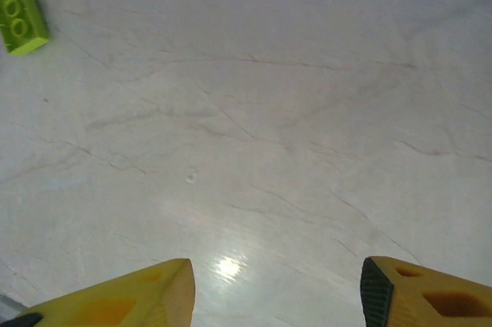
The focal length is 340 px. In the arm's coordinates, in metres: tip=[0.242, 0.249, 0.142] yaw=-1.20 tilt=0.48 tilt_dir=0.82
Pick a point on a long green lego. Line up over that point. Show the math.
Long green lego: at (23, 30)
Where the gripper would land: (321, 196)
Offset right in the picture ≈ -0.216 m
Offset up in the picture ≈ 0.120 m
Picture right, in the arm's axes = (cos(yaw), sin(yaw)) = (cos(-1.20), sin(-1.20)) = (0.362, -0.932)
Picture up, in the arm's axes = (-sin(yaw), cos(yaw)) = (0.932, 0.362)
Move = offset right · picture right + offset up · picture up = -0.216 · (0.362, -0.932) + 0.120 · (0.932, 0.362) = (0.034, 0.245) m
Target = tip + move = (0.242, 0.249) + (0.034, 0.245) = (0.276, 0.494) m
Length of the move = √(0.034² + 0.245²) = 0.247 m
Lined up already (within 0.02 m)? 0.247 ≥ 0.02, so no
